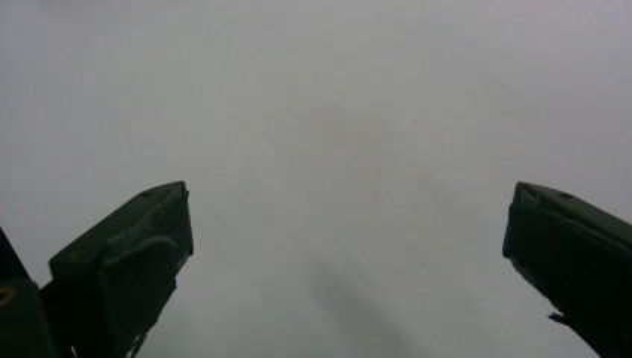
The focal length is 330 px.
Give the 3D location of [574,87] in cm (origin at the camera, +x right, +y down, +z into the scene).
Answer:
(19.6, -6.9, 24.3)

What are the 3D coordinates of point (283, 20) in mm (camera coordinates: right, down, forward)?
(-26, -128, 262)

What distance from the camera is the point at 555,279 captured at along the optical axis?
0.073 metres

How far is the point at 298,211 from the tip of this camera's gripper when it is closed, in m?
0.068

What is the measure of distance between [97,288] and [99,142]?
0.167m

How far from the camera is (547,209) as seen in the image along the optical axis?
0.075 m

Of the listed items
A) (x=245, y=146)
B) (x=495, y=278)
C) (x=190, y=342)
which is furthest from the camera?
(x=245, y=146)

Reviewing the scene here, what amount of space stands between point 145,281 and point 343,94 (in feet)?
0.598

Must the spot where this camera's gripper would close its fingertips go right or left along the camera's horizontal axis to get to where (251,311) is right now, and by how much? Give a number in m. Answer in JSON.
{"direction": "left", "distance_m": 0.039}

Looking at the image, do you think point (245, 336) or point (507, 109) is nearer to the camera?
point (245, 336)

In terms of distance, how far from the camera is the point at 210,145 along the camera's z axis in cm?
19.5

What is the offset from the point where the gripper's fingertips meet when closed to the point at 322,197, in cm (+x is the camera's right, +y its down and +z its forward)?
(-0.5, 0.4, 7.0)

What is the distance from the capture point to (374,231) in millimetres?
174

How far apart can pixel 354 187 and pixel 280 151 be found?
4.9 cm

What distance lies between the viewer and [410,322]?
152 millimetres

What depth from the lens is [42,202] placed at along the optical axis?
0.561ft

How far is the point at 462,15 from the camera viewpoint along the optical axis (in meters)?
0.280

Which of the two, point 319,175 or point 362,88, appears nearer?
point 319,175

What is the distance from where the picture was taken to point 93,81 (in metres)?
0.215

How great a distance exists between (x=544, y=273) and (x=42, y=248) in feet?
0.678

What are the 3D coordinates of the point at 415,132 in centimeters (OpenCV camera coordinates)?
(6.5, -3.0, 21.1)

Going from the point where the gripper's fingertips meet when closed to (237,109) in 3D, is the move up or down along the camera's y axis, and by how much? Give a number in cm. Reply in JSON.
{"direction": "up", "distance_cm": 5.1}

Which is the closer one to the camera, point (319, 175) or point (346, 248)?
point (346, 248)

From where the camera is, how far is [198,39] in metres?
0.243

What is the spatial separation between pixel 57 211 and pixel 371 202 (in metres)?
0.168

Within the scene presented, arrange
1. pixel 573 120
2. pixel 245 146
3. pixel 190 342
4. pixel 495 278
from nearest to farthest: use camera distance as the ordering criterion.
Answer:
pixel 190 342 → pixel 495 278 → pixel 245 146 → pixel 573 120
